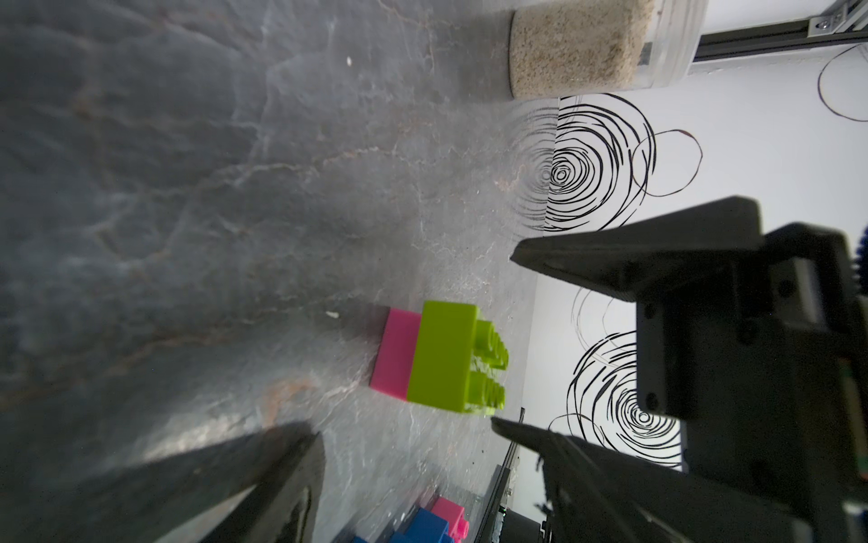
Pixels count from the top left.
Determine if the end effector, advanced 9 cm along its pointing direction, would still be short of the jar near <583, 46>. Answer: yes
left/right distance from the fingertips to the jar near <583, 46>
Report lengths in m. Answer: It's 0.11 m to the right.
